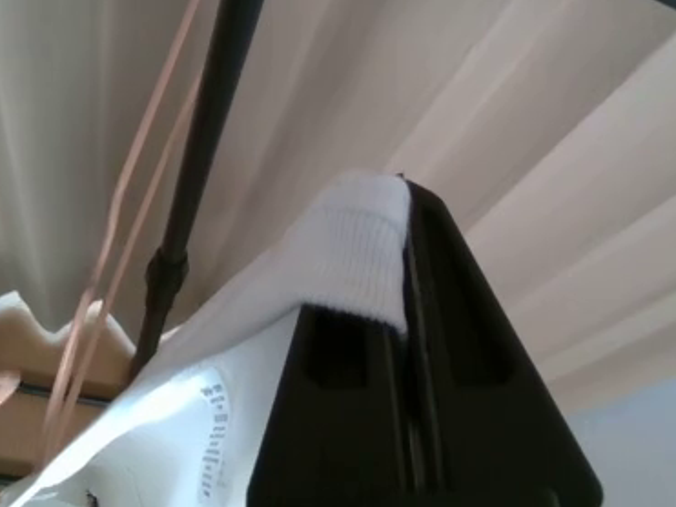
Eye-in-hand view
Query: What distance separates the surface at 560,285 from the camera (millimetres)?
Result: About 929 mm from the camera.
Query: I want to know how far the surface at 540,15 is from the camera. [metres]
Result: Depth: 0.513 m.
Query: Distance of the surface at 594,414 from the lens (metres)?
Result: Roughly 1.327 m.
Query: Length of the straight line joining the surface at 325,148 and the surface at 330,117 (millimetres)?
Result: About 52 mm, straight-line.
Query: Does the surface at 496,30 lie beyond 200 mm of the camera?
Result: Yes
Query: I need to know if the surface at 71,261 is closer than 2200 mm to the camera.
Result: Yes
